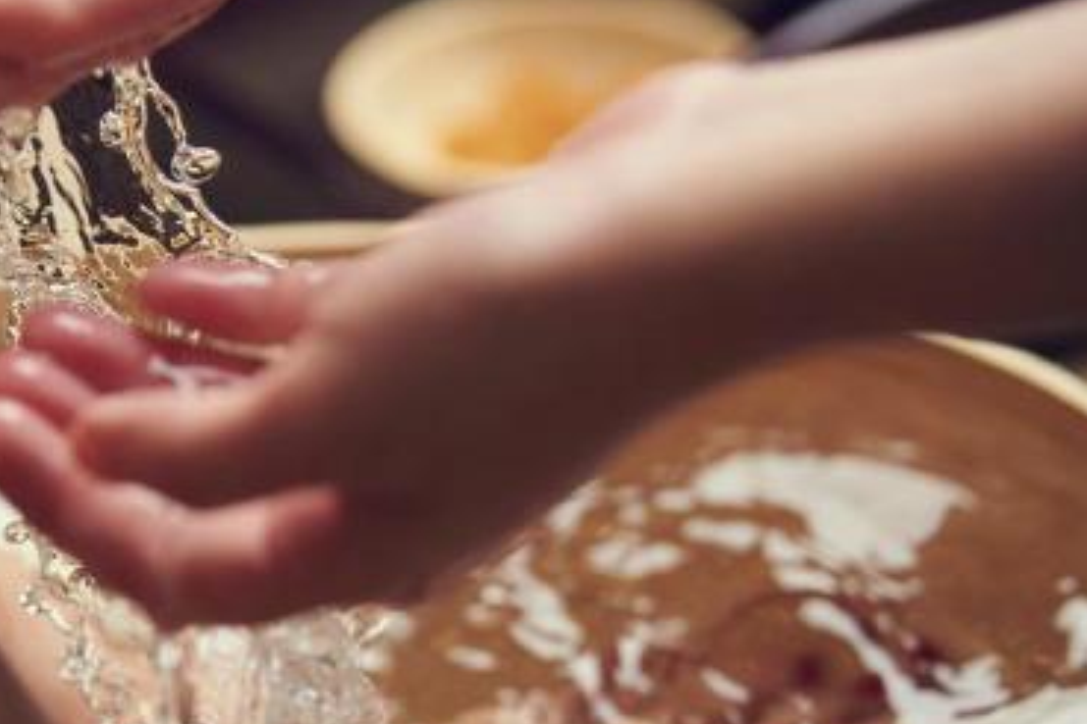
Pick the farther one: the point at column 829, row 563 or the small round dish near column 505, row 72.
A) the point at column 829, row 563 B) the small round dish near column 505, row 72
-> B
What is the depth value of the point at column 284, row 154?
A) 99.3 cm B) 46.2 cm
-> A
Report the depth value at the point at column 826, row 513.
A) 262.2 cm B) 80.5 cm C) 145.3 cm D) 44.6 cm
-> B
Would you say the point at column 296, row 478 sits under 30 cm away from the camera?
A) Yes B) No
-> B
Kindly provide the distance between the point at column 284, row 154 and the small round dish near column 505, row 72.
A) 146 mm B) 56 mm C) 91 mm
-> B
